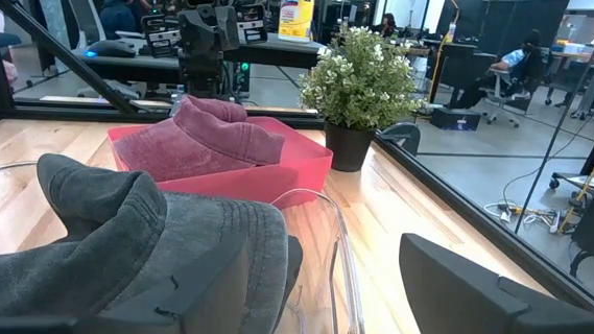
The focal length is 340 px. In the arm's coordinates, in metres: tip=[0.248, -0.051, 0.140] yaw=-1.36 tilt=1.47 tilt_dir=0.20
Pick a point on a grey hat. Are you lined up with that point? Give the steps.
Grey hat: pixel (121, 251)
Spot straight below the gripper: below the picture
Gap right in the picture ≈ -0.095 m
Gap up in the picture ≈ 0.052 m
Picture right, in the arm's axes = (cos(yaw), sin(yaw)) = (cos(-1.36), sin(-1.36)) = (0.209, -0.978)
Picture up, in the arm's axes = (-sin(yaw), cos(yaw)) = (0.978, 0.209)
Move = gap right × picture right + gap up × picture up = -0.095 × (0.209, -0.978) + 0.052 × (0.978, 0.209) = (0.031, 0.104) m
Goal = tip + move = (0.248, -0.051) + (0.031, 0.104) = (0.279, 0.053) m
Distance to move = √(0.031² + 0.104²) = 0.109 m
Lined up (within 0.02 m)? 0.109 ≥ 0.02, so no
